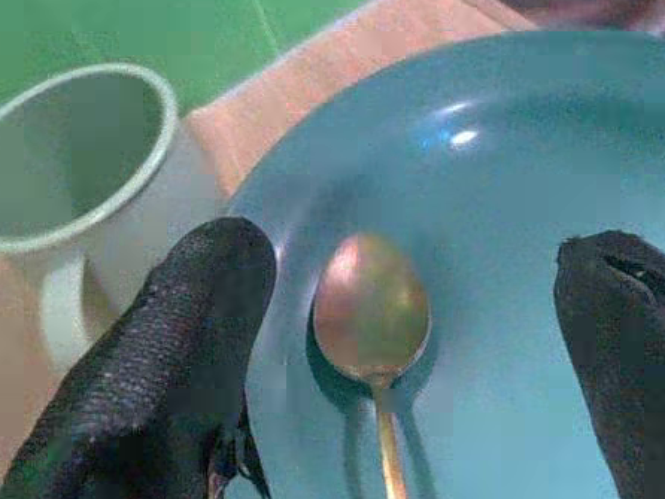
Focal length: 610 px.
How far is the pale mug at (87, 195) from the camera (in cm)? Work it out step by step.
Real size ≈ 6.7 cm
Edge pixels: (9, 257), (179, 125)
Size in the image = √((179 − 9)² + (257 − 125)²) = 215 px
Depth = focal length × real size / size in the image = 610 × 6.7 / 215 = 19.0 cm
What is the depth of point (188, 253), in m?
0.082
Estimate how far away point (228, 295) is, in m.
0.078
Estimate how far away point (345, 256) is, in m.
0.231
